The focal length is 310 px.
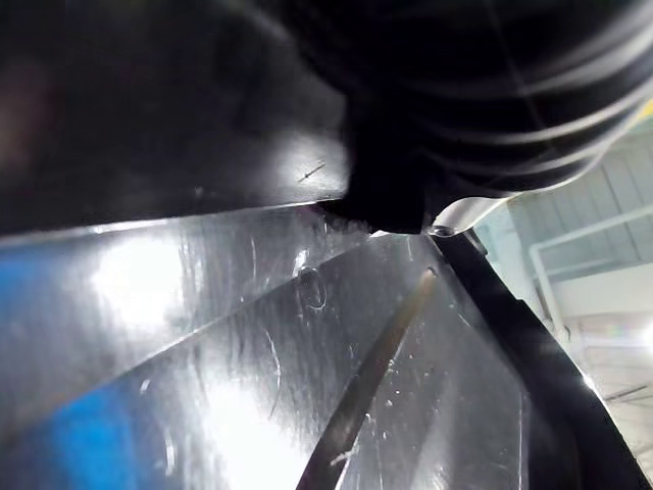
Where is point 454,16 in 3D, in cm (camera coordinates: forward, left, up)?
(8.0, -3.1, 6.2)

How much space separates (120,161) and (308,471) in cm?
11.0

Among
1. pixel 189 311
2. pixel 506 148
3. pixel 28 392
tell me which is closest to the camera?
pixel 28 392

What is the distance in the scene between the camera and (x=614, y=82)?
3.18 inches

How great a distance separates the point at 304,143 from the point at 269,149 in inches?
0.54

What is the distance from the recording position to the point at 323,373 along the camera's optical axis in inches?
4.61

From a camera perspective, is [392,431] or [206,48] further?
[392,431]

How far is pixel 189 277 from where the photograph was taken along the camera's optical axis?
0.10 meters

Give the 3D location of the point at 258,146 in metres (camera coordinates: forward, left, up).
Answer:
(0.102, 0.025, 0.036)

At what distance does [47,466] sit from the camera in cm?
6.3

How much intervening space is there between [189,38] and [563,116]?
0.11 m

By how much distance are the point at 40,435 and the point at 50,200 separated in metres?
0.05

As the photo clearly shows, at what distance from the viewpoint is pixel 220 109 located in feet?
0.29

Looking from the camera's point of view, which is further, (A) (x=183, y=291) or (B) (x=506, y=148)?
(B) (x=506, y=148)

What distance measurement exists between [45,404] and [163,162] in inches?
2.53

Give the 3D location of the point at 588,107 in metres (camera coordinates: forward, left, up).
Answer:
(0.095, -0.079, 0.046)

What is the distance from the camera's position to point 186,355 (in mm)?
86

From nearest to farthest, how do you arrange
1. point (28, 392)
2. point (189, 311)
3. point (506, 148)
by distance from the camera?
point (28, 392)
point (189, 311)
point (506, 148)

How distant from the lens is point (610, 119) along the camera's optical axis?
0.09 m

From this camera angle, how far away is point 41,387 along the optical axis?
2.57 inches

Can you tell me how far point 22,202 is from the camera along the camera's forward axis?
2.72 inches

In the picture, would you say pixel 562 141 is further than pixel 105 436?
Yes

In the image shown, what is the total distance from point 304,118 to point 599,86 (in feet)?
0.29
